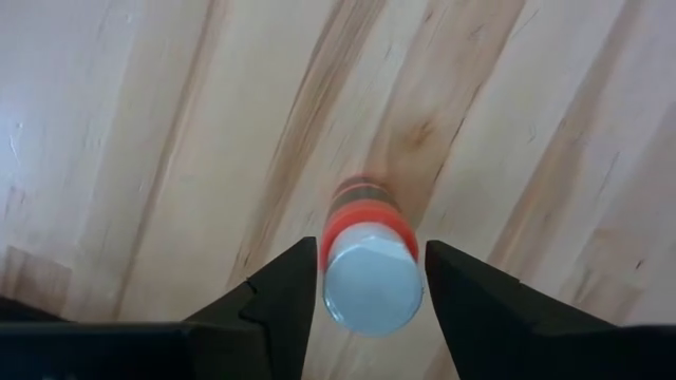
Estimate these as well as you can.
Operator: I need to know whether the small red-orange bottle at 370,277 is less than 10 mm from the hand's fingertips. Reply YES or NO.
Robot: NO
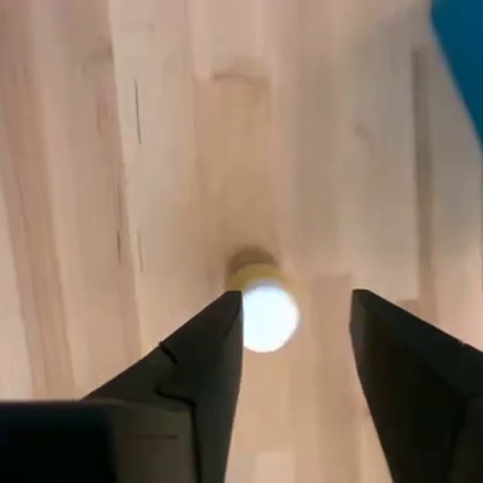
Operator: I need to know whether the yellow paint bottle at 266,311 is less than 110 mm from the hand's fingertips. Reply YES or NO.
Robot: YES
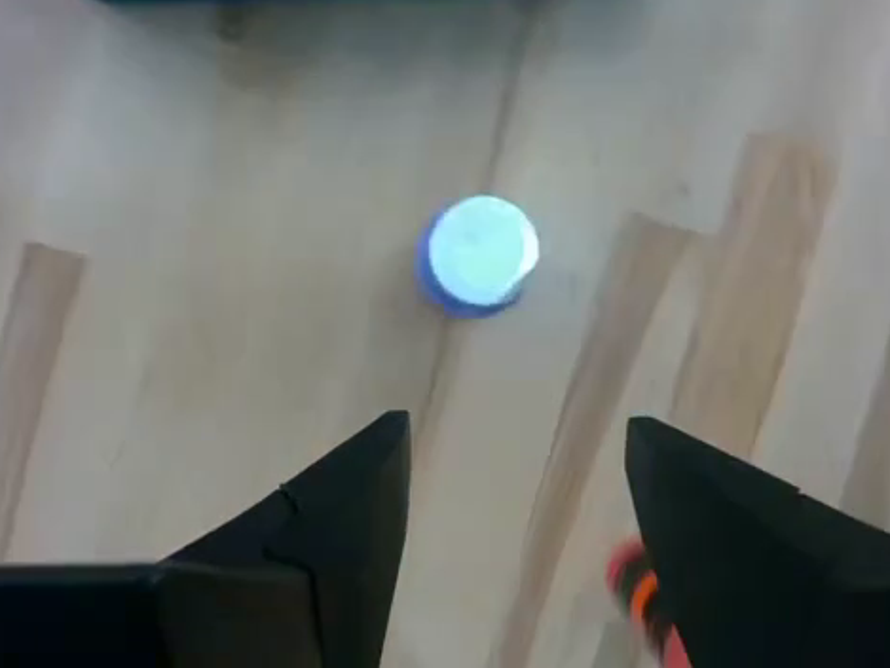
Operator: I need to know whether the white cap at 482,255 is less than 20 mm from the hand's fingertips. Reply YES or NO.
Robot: NO
